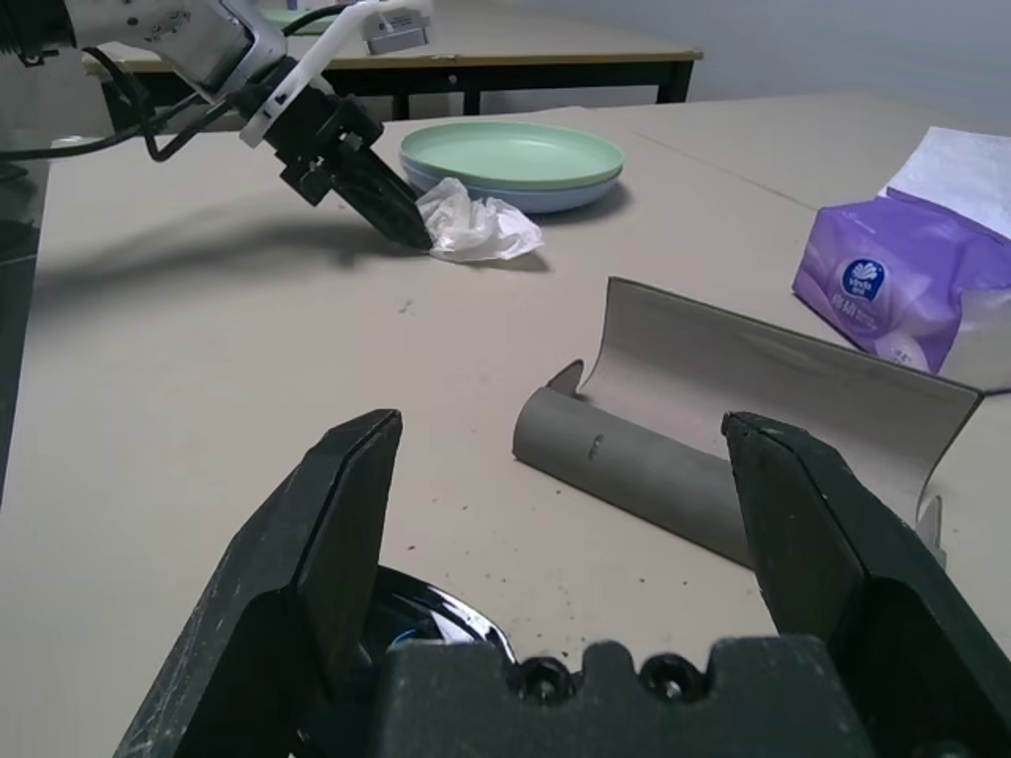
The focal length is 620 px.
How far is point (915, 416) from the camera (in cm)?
24.3
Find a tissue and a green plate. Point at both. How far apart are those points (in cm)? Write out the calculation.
Tissue: at (471, 229), depth: about 40.2 cm
Green plate: at (522, 157), depth: about 56.5 cm
Difference in the image plane: about 11.1 cm
Depth difference = 56.5 - 40.2 = 16.3 cm
Straight-line distance = sqrt(difference in the image plane^2 + depth difference^2) = sqrt(11.1^2 + 16.3^2) = 19.7 cm
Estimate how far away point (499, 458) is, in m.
0.253
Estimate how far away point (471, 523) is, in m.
0.224
